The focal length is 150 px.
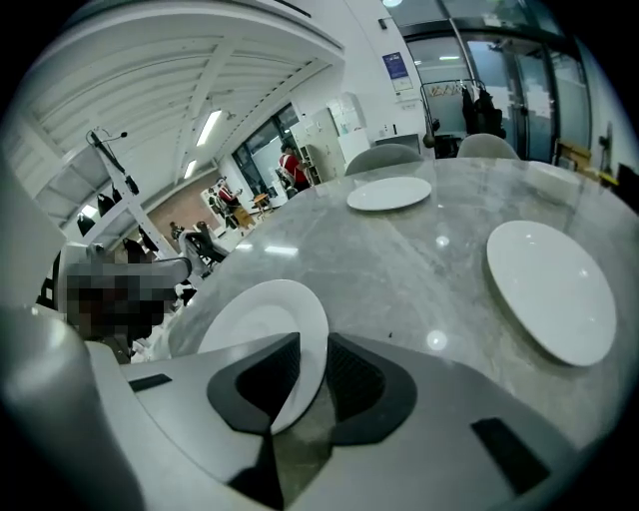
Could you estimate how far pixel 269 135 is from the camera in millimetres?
3296

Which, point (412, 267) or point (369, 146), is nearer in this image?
point (412, 267)

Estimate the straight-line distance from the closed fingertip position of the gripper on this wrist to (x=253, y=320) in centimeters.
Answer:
7.7

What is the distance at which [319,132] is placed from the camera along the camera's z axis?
2.246 metres

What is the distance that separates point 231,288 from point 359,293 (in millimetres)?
200

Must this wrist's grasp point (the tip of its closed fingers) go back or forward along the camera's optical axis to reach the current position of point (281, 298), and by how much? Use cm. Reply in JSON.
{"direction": "forward", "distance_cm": 4.8}

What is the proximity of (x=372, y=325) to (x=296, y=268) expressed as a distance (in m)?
0.120

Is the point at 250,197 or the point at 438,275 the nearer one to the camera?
the point at 438,275

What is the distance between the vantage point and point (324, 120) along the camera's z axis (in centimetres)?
205.8

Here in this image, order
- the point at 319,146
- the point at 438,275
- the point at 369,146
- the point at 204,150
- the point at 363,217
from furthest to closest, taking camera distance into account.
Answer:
the point at 204,150 → the point at 319,146 → the point at 369,146 → the point at 363,217 → the point at 438,275

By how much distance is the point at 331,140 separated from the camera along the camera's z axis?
2264 millimetres

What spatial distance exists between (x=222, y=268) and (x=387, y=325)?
33.2 cm

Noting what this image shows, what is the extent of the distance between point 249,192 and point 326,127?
12.377 feet

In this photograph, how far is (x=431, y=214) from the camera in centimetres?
17.0

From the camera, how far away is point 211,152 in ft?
11.733

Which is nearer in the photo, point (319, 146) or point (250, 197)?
point (319, 146)

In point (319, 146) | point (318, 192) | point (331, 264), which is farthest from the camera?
point (319, 146)

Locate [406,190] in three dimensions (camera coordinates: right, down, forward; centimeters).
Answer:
(16.7, -12.7, 23.8)

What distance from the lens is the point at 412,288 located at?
112mm

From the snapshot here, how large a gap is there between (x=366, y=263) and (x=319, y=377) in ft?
0.370

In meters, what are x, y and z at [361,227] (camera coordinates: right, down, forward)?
(0.067, -0.047, 0.210)

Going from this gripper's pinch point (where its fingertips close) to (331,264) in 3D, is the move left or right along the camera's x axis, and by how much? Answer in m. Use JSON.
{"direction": "right", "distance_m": 0.026}

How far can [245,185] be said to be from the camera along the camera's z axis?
4.792m

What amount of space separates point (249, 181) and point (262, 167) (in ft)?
3.224

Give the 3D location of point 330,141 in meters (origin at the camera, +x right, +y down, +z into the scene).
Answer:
(0.274, -2.109, 2.281)

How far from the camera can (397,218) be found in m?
0.192

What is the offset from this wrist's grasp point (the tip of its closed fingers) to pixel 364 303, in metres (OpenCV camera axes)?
(0.049, -0.015, 0.015)
